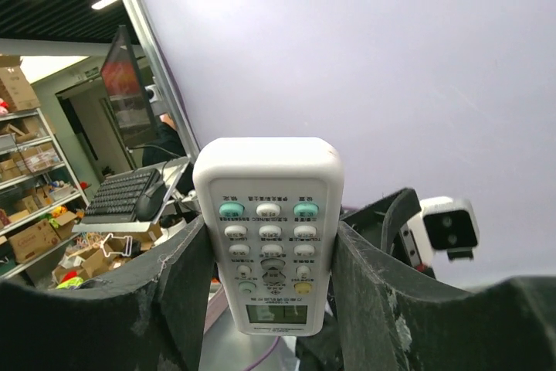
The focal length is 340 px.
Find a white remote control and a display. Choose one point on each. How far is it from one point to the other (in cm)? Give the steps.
White remote control: pixel (267, 179), depth ≈ 11.2 cm
Display: pixel (290, 314), depth ≈ 15.9 cm
Offset across the image ≈ 6.4 cm
Depth offset = 15.9 - 11.2 = 4.7 cm
Total distance = √(offset across the image² + depth offset²) = √(6.4² + 4.7²) = 7.9 cm
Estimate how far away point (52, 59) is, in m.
4.140
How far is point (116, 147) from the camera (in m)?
4.518
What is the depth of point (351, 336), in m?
0.106
